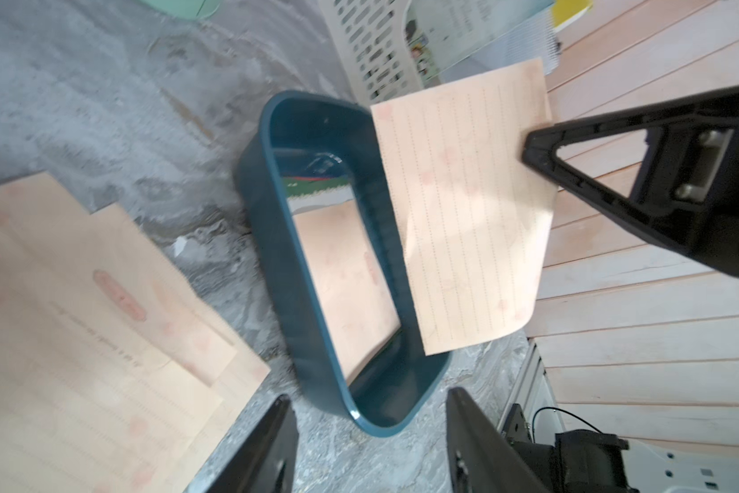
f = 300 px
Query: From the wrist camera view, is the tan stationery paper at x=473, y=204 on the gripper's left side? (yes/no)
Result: no
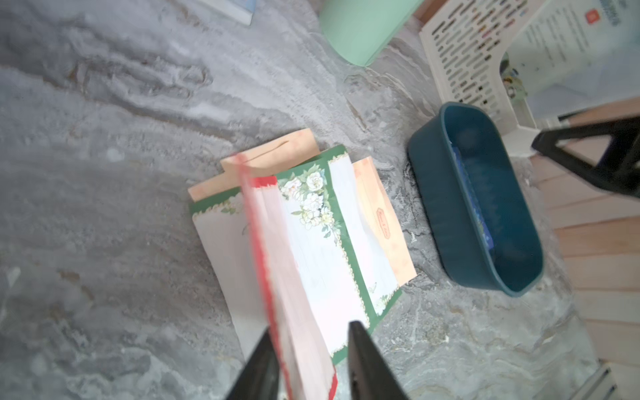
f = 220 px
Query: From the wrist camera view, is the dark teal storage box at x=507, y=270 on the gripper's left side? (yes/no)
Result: no
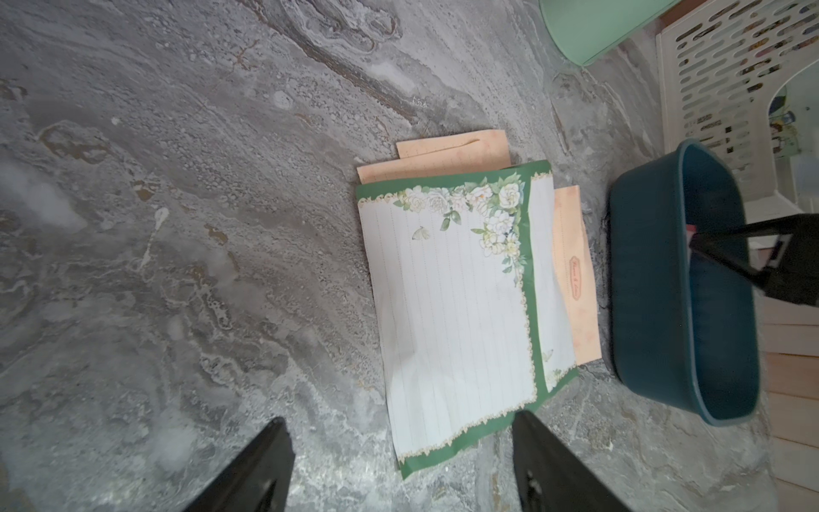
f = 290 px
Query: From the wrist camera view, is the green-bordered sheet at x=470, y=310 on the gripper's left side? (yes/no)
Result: no
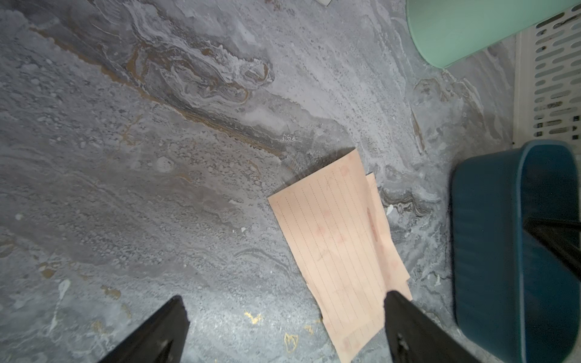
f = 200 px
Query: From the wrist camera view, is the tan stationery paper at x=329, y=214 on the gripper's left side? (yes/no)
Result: no
